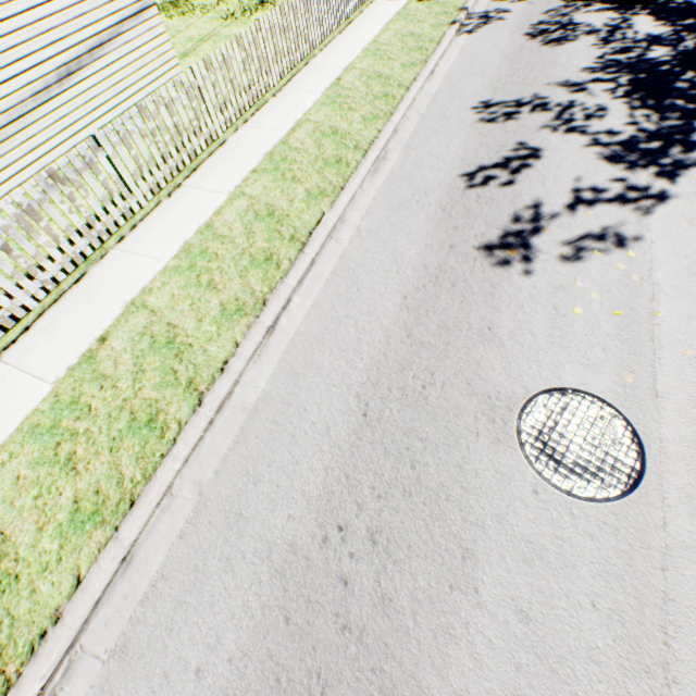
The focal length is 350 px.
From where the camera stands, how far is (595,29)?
879 cm

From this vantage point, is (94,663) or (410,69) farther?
(410,69)

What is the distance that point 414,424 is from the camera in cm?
369

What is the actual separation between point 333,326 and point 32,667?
13.4 feet

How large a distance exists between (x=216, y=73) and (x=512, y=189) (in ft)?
20.4

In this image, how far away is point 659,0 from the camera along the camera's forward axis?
9430 millimetres

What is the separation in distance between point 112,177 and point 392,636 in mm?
7207

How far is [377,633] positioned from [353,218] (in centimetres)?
528

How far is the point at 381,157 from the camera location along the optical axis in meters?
6.60

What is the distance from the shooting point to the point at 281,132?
23.9 feet

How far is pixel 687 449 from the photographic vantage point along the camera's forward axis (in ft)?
10.8

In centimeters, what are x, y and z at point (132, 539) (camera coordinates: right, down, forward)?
(-205, 182, 330)

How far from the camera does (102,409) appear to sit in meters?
4.05

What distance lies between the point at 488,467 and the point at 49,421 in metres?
4.88

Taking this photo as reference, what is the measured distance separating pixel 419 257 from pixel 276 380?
269cm

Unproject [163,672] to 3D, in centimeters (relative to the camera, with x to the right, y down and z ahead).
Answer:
(-148, 261, 279)

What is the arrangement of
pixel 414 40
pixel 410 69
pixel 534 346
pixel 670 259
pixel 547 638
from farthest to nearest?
pixel 414 40 > pixel 410 69 > pixel 670 259 > pixel 534 346 > pixel 547 638

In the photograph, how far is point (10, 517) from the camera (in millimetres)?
3475

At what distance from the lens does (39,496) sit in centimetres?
356

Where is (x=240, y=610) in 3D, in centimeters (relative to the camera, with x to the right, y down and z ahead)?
(-91, 224, 296)

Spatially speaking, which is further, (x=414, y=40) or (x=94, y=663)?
(x=414, y=40)

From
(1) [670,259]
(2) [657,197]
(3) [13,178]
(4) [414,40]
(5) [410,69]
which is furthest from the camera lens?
(4) [414,40]

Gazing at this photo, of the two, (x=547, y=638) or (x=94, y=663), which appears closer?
(x=547, y=638)
